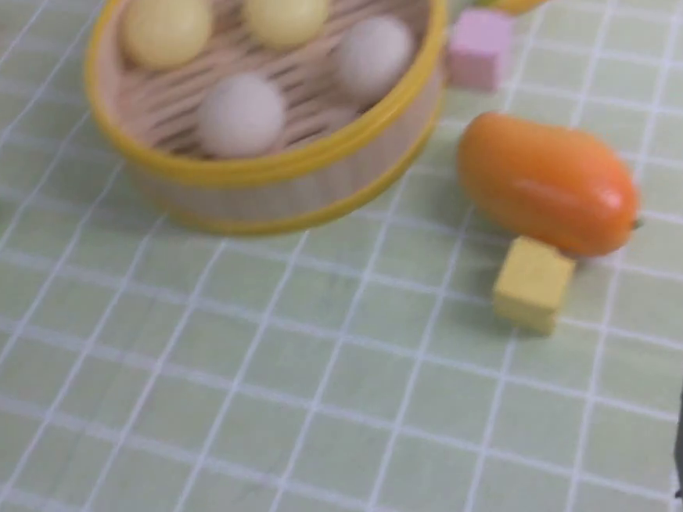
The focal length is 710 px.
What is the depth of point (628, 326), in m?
0.39
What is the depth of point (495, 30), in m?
0.46
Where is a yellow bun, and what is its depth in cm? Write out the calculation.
Location: (168, 13)
Edges: (121, 33), (212, 18)
Size in the image = √((212 − 121)² + (33 − 18)²) = 92 px
Physical size ≈ 5.9 cm
Distance from the camera = focal length × physical size / size in the image = 710 × 5.9 / 92 = 45.5 cm
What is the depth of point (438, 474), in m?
0.36
